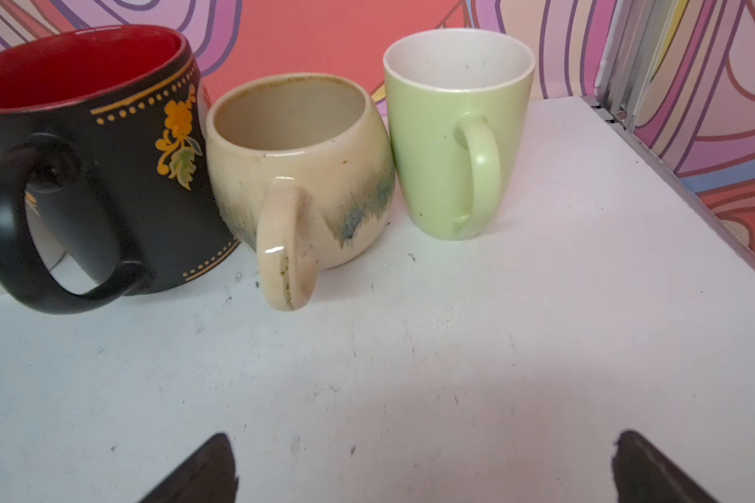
If the beige mug @ (303, 164) is to end up where the black mug @ (107, 164) is now, must it go right or left in the camera view?
Answer:
left
To keep the black mug @ (107, 164) from colliding with the beige mug @ (303, 164), which sideways direction in the image should it not be moved, right or left?
Answer:
right
